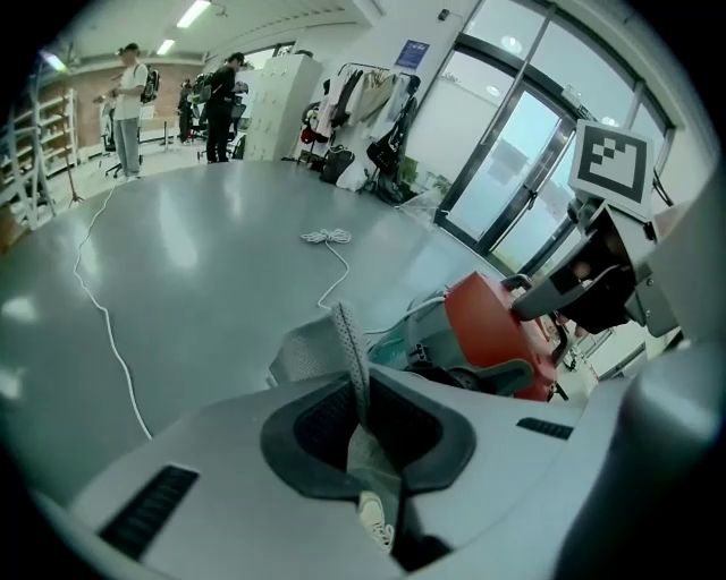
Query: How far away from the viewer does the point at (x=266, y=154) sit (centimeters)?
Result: 217.9 centimeters.
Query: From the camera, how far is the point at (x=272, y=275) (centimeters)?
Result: 61.7 centimeters.
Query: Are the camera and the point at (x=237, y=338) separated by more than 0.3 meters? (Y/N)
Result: Y.
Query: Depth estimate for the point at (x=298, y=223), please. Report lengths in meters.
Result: 0.942 meters.
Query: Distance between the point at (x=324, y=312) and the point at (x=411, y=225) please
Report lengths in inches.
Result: 63.4 inches.
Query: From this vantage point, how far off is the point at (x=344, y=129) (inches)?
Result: 74.9 inches.
